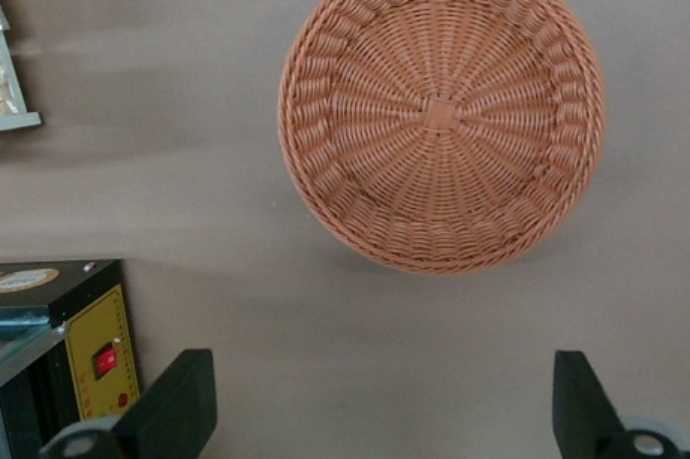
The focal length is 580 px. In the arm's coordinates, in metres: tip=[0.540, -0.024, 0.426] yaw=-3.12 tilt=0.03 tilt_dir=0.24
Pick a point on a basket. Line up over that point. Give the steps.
Basket: at (439, 109)
Going straight down, the gripper lands at: (430, 154)
Error right in the picture ≈ 0.009 m
Error up in the picture ≈ 0.044 m
Picture right, in the arm's axes = (cos(yaw), sin(yaw)) = (cos(-3.12), sin(-3.12)) = (-1.000, -0.022)
Picture up, in the arm's axes = (-sin(yaw), cos(yaw)) = (0.022, -1.000)
Move = error right · picture right + error up · picture up = 0.009 · (-1.000, -0.022) + 0.044 · (0.022, -1.000) = (-0.008, -0.044) m
Target = tip + move = (0.540, -0.024) + (-0.008, -0.044) = (0.532, -0.068) m
Length of the move = √((-0.008)² + (-0.044)²) = 0.045 m
Lined up before moving (within 0.02 m)? 0.045 ≥ 0.02, so no
